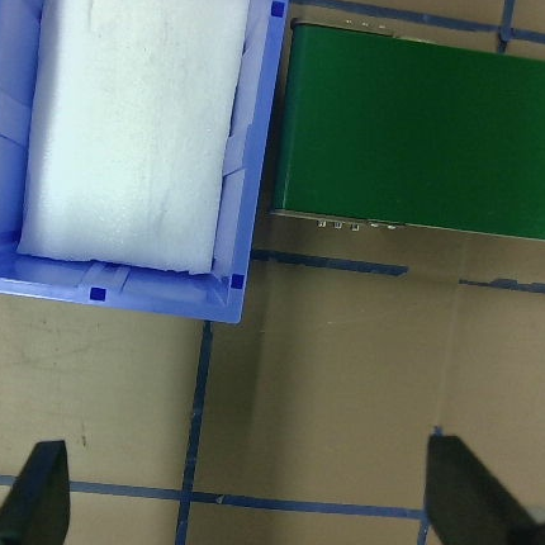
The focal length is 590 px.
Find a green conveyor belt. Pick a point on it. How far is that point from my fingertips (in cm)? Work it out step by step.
Where the fingertips would meet: pixel (242, 453), depth ≈ 16.0 cm
Green conveyor belt: pixel (406, 132), depth ≈ 48.3 cm
Ahead = object depth - fingertip depth = 48.3 - 16.0 = 32.3 cm
Right of the fingertips ≈ 15.9 cm
Down from the fingertips ≈ -14.8 cm
Distance = sqrt(ahead^2 + right^2 + down^2) = sqrt(32.3^2 + 15.9^2 + (-14.8)^2) = 38.9 cm
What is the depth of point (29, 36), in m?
0.472
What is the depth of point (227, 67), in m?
0.507
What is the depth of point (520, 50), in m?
0.559
